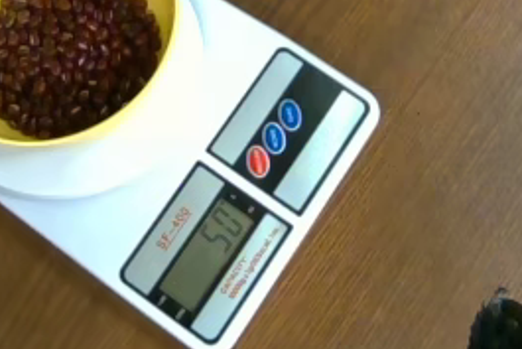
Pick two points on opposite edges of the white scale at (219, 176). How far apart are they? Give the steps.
Physical size ≈ 15.2 cm
Edges: (65, 252), (230, 5)
Apparent size = √((230 − 65)² + (252 − 5)²) = 297 px
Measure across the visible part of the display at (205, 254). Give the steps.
Physical size ≈ 5.1 cm
Edges: (175, 299), (237, 210)
Apparent size = √((237 − 175)² + (299 − 210)²) = 108 px
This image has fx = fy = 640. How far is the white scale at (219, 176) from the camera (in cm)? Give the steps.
Distance from the camera = focal length × physical size / apparent size = 640 × 15.2 / 297 = 32.8 cm
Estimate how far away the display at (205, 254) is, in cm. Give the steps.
Distance from the camera = focal length × physical size / apparent size = 640 × 5.1 / 108 = 30.2 cm
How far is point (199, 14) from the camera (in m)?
0.34
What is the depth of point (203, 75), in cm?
32.8
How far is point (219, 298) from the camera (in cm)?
30.0
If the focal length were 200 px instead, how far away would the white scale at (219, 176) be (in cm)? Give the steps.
Distance from the camera = focal length × physical size / apparent size = 200 × 15.2 / 297 = 10.2 cm
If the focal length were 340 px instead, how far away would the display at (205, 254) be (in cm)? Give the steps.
Distance from the camera = focal length × physical size / apparent size = 340 × 5.1 / 108 = 16.1 cm
